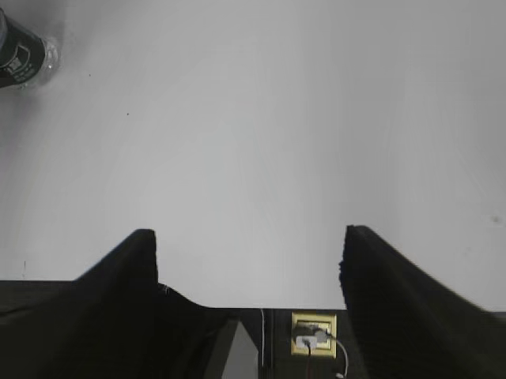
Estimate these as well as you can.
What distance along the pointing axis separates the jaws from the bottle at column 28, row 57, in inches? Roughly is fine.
10 inches.
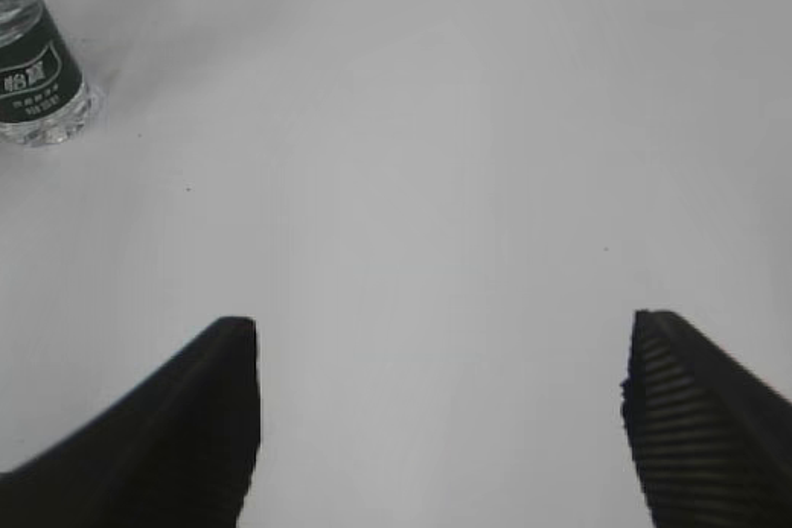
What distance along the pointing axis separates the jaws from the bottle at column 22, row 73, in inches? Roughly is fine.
11 inches.
